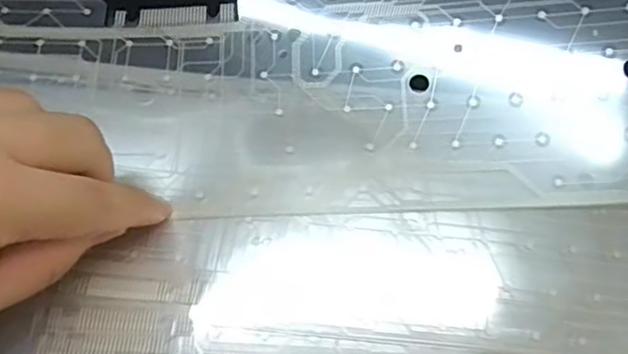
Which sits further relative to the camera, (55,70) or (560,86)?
(55,70)

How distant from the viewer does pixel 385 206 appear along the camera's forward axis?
0.833 ft

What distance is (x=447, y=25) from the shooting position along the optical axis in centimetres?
26.9

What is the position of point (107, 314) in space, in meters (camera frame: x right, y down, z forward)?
(-0.081, 0.054, 0.247)

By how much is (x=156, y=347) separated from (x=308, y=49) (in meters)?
0.14

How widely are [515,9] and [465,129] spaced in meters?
0.06

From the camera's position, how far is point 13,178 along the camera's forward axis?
194mm

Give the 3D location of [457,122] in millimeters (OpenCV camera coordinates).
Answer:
(64, -24, 263)

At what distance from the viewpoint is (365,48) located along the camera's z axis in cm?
27.7

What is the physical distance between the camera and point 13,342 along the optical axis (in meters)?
0.25

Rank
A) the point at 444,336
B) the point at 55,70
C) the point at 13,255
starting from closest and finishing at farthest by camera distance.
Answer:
the point at 13,255, the point at 444,336, the point at 55,70

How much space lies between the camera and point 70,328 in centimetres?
24.7

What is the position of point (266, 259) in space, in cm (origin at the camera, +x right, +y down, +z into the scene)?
(-1.9, 3.3, 24.9)

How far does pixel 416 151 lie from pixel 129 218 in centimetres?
12.0

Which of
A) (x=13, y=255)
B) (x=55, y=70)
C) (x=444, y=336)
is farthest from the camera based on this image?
(x=55, y=70)

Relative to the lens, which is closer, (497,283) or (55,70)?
(497,283)

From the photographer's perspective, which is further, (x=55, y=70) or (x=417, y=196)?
(x=55, y=70)

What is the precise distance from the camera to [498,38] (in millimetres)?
266

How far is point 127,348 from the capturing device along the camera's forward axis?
24.2 centimetres

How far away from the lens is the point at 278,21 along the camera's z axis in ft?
0.94

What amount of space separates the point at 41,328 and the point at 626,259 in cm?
23.7

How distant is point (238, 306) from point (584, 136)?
0.531 feet

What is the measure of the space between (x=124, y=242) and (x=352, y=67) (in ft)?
0.41
